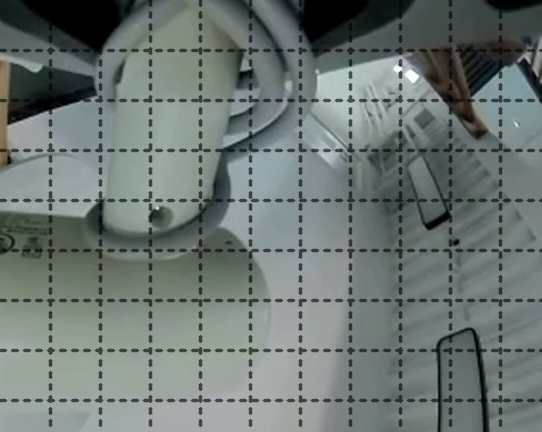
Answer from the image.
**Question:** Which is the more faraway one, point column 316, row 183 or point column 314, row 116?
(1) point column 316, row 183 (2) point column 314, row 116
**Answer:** 2

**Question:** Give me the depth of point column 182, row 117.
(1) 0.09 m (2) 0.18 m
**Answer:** 1

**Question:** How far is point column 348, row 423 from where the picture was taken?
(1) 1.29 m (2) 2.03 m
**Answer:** 1

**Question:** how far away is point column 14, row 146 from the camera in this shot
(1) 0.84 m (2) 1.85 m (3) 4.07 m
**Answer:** 1

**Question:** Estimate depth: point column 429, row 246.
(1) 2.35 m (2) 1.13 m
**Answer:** 1

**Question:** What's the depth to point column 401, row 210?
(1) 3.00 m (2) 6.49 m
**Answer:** 1

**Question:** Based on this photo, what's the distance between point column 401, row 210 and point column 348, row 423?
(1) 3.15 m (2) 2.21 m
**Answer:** 2

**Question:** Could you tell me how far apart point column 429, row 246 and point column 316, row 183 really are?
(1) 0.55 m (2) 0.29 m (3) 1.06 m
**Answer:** 3

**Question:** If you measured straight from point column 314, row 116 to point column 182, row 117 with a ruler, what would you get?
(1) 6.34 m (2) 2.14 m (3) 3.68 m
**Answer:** 3

